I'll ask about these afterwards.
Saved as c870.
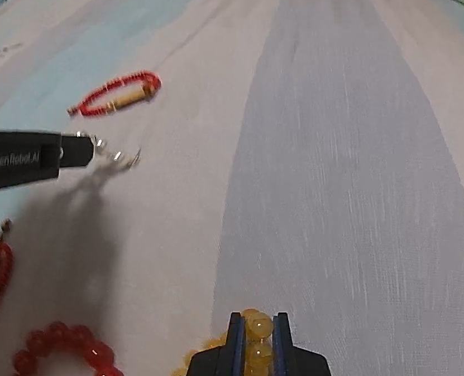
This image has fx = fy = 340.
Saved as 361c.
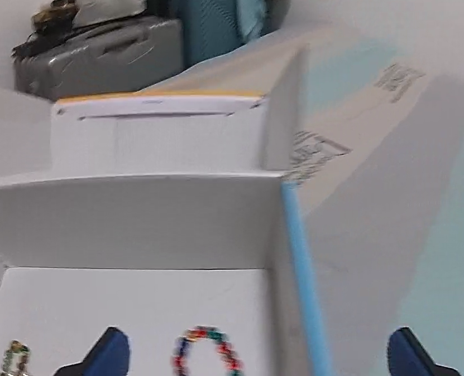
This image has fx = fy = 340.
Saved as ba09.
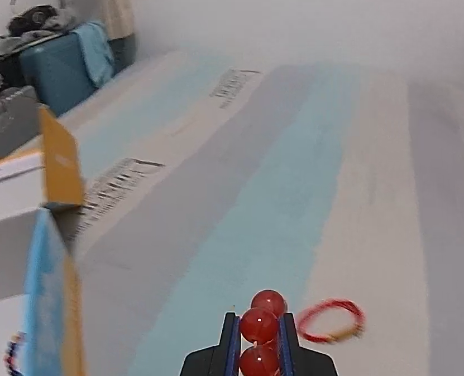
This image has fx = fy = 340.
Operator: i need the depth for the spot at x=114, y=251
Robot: 17.9 inches
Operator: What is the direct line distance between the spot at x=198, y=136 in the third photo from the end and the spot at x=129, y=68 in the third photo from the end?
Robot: 6.3 inches
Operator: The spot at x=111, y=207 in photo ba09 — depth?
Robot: 21.8 inches
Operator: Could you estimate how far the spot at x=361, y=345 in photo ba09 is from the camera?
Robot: 12.1 inches
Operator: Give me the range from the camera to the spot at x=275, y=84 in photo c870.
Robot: 10.9 inches
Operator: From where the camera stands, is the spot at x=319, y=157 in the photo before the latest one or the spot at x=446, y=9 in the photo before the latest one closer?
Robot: The spot at x=319, y=157 in the photo before the latest one
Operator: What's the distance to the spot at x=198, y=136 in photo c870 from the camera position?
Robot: 9.3 inches
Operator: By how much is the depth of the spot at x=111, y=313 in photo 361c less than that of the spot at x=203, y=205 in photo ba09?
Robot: 9.3 inches
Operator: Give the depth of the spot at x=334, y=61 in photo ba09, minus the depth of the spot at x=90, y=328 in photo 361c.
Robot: 32.5 inches
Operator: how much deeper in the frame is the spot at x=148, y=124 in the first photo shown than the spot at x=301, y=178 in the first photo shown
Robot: 2.0 inches
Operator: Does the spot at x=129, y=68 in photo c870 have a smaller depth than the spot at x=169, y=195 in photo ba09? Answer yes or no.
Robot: Yes
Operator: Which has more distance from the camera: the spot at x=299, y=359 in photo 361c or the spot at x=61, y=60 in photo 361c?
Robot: The spot at x=61, y=60 in photo 361c
